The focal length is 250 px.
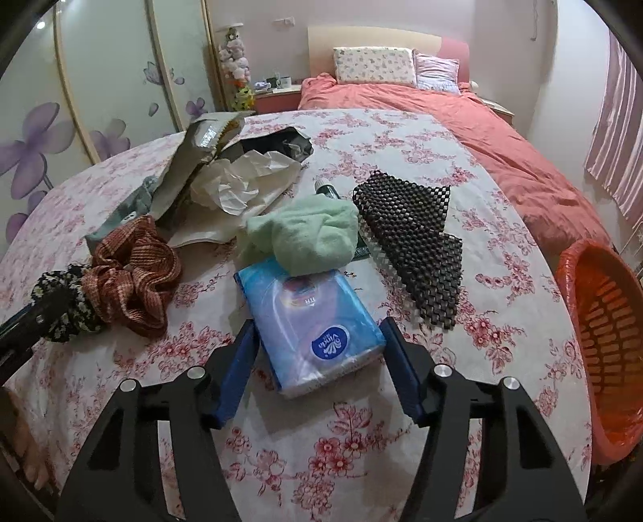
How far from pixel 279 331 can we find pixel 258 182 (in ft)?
0.377

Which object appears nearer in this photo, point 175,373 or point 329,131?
point 175,373

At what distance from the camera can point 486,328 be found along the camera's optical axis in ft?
0.415

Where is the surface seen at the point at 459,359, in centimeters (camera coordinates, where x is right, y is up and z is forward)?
(7.8, -5.5, 11.7)

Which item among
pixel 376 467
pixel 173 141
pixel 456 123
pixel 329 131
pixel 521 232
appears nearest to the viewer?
pixel 376 467

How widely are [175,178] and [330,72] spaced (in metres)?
2.186

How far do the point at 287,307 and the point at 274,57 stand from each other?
242.7cm

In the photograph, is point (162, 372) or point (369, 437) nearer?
point (369, 437)

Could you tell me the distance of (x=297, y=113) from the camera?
1.236ft

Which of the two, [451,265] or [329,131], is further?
[329,131]

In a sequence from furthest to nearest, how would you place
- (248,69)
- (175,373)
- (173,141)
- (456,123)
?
(248,69) → (456,123) → (173,141) → (175,373)

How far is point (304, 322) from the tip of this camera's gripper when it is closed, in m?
0.024

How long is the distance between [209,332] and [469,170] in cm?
30.3

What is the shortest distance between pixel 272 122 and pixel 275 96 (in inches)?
68.79

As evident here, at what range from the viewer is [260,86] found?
64.37 inches

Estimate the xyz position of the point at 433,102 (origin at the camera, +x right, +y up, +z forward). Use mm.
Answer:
(764, 1090, 1317)

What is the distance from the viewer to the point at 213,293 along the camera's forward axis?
0.154 metres

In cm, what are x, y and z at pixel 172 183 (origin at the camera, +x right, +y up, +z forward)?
(-11.7, 6.1, 16.2)

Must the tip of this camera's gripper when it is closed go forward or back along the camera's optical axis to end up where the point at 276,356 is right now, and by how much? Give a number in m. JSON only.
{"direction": "back", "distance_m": 0.029}

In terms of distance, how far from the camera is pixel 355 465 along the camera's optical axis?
0.288 ft

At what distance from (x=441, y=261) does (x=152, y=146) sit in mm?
525

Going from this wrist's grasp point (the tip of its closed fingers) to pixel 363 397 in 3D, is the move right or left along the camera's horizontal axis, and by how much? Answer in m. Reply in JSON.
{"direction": "right", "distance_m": 0.020}

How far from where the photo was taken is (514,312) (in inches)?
5.11

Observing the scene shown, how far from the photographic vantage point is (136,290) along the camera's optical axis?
0.125 meters

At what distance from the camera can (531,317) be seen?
12.5cm

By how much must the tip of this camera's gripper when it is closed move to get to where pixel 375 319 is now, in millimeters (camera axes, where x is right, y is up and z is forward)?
(30, 4, 9)

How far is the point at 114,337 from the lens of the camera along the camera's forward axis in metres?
0.130
